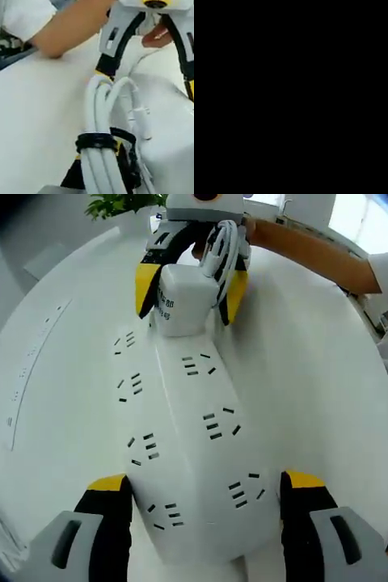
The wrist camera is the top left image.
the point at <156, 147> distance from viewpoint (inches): 3.7
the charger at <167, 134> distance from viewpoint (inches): 3.8
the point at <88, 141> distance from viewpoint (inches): 2.8
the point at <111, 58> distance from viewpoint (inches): 9.2
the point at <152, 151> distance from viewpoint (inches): 3.6
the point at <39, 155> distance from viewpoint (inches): 7.5
